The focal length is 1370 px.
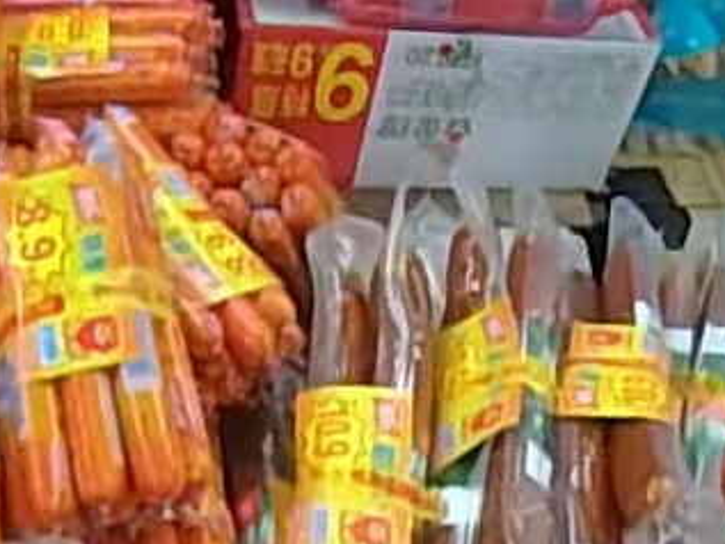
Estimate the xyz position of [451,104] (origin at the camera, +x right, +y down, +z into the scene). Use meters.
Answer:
(0.053, -0.100, 0.845)

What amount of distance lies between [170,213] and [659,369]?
24.5 centimetres

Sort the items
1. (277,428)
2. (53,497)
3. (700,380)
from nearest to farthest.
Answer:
(53,497) → (277,428) → (700,380)

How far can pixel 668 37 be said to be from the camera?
2.847ft

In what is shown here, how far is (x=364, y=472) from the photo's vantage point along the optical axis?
576 millimetres

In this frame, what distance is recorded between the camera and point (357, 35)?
2.629ft

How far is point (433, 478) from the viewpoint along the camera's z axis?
59.8 centimetres

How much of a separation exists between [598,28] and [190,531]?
42.8 centimetres

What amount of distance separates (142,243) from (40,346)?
0.06 meters

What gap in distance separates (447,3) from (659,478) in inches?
12.90

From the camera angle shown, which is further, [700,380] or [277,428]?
[700,380]

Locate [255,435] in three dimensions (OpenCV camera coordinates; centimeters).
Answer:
(-5.0, 7.6, 63.1)

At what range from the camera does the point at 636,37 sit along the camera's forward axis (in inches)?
33.19

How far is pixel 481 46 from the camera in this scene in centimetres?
82.0

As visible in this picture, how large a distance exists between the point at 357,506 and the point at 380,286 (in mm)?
123

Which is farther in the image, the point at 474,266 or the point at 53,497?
the point at 474,266

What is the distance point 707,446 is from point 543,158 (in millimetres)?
275

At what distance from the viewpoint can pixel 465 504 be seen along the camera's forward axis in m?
0.58

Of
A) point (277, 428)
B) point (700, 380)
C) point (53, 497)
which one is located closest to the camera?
point (53, 497)

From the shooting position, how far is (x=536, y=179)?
0.90m

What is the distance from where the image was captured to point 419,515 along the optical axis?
580 mm

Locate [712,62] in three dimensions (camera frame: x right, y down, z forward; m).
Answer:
(0.226, -0.135, 0.934)
